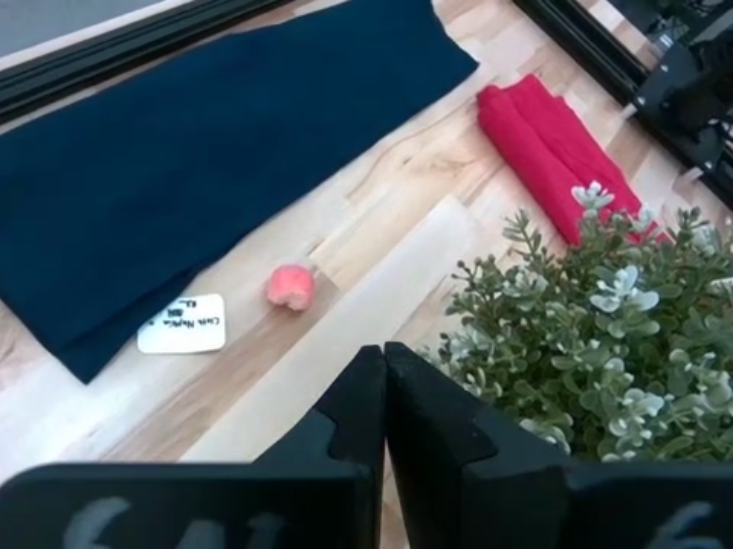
Only counting the approach direction, the navy cloth at x=194, y=145 is forward of the fingertip plane by 259 millimetres.
In end-effector coordinates, the vertical delta from the gripper's pointing axis to the navy cloth at x=194, y=145 is 26 millimetres up.
To grasp the navy cloth at x=194, y=145, the jaws have to slide left.
